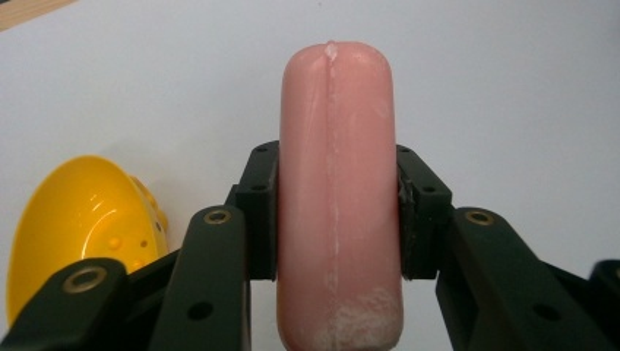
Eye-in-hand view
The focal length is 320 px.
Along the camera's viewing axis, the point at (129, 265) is 7.5in out.
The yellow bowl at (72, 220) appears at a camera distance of 7.3in.
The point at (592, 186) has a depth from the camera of 9.7in.
